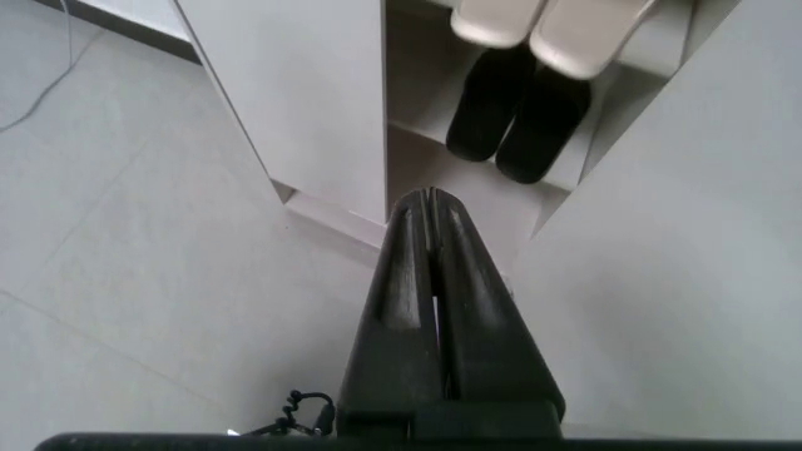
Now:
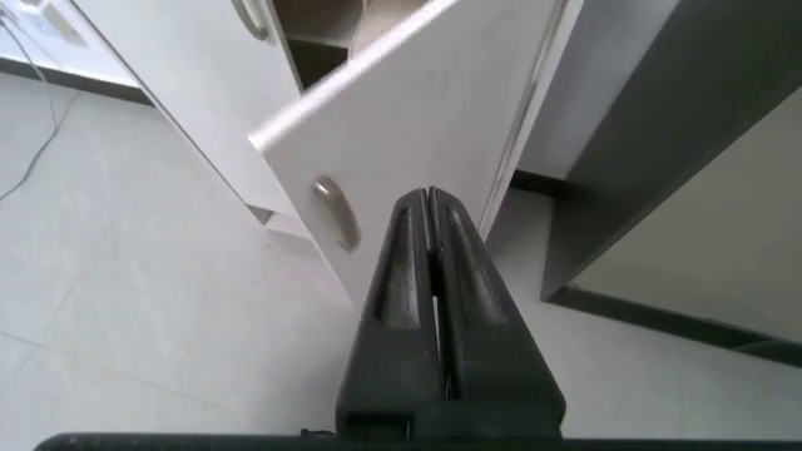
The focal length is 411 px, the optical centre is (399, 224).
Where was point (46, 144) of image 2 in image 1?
[59, 82]
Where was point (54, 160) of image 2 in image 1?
[64, 100]
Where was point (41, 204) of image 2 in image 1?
[44, 145]
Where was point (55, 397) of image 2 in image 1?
[27, 359]
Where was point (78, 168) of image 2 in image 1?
[89, 112]
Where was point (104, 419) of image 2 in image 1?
[78, 391]
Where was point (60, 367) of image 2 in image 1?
[37, 326]
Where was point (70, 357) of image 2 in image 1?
[50, 317]
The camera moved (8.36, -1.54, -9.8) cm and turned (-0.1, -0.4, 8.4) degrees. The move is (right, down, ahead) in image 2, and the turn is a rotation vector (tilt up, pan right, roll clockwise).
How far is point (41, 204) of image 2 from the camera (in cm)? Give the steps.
Same point in image 1: (44, 145)
Lens distortion: small
Without the rotation = (44, 145) rotated by (0.1, 0.4, -8.4) degrees = (41, 197)
Shift in y = 197 − 204 = -7 px, too small to triangulate
Depth ≈ 118.3 cm
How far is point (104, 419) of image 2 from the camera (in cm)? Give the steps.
Same point in image 1: (78, 391)
Lens distortion: small
Without the rotation = (78, 391) rotated by (0.1, 0.4, -8.4) degrees = (110, 434)
Shift in y = 434 − 419 = 15 px
Pixels from centre = 434 − 224 = 210 px
Depth = (focal length × move down − pixels from centre × move ahead) ÷ shift = (411 × (-1.54) − 210 × (-9.8)) ÷ 15 = (-632.94 − (-2058)) ÷ 15 = 1425.06 ÷ 15 = 95.0 cm
